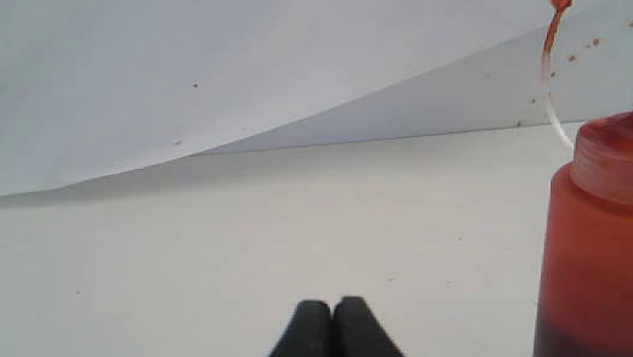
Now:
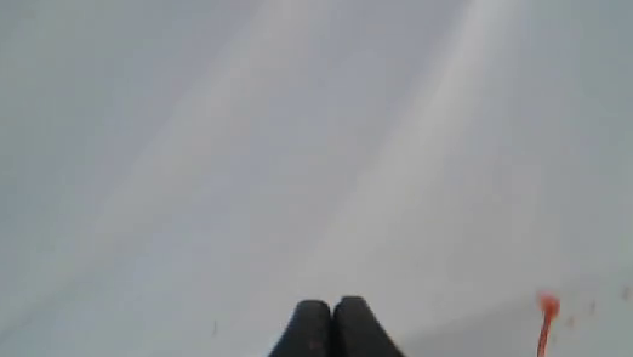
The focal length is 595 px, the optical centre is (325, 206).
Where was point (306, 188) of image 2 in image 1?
out of view
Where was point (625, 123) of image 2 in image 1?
out of view
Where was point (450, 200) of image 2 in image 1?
out of view
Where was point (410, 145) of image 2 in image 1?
out of view
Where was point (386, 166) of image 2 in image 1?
out of view
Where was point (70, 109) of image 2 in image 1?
out of view
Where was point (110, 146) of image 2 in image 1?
out of view
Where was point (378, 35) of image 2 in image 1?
out of view
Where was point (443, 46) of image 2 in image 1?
out of view
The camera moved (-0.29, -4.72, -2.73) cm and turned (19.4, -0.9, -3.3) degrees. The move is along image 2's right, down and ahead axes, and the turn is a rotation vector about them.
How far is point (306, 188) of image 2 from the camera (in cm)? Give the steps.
Match in image 1: out of view, so can't triangulate
Estimated depth: about 59.4 cm
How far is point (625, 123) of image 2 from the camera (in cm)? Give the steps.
Match in image 1: out of view, so can't triangulate
Estimated depth: about 59.1 cm
